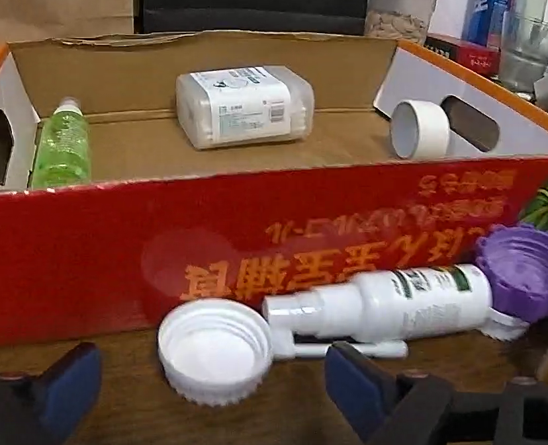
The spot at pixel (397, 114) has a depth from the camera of 342 mm.
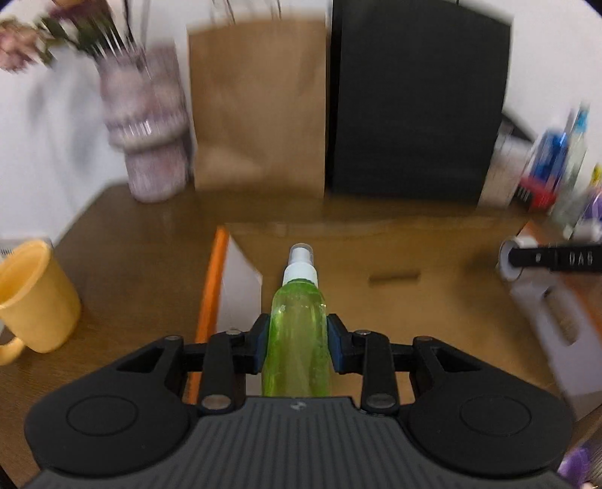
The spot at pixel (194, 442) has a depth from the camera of 44 mm.
